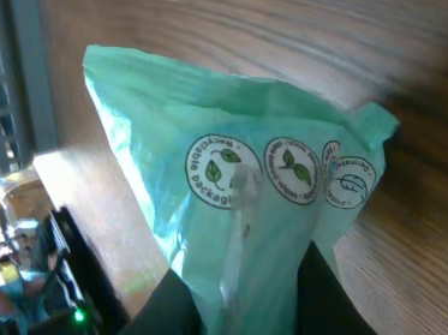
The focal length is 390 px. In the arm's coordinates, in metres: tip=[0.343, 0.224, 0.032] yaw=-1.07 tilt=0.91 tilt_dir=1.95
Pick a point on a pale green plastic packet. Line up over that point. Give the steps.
Pale green plastic packet: pixel (251, 162)
Where the gripper would land: (355, 204)
Gap right in the image ≈ 0.008 m, ignoring height (the point only appears left of the landing spot because of the viewpoint)
Gap up in the image ≈ 0.031 m
Image right, in the arm's axes = (cos(yaw), sin(yaw)) = (cos(-1.07), sin(-1.07)) = (0.480, -0.877)
Image up, in the arm's axes = (-sin(yaw), cos(yaw)) = (0.877, 0.480)
Move = gap right · image right + gap up · image up = 0.008 · (0.480, -0.877) + 0.031 · (0.877, 0.480) = (0.031, 0.008) m
Goal = tip + move = (0.343, 0.224) + (0.031, 0.008) = (0.374, 0.232) m
Length of the move = √(0.031² + 0.008²) = 0.032 m
Already lined up (within 0.02 m)? 0.032 ≥ 0.02, so no
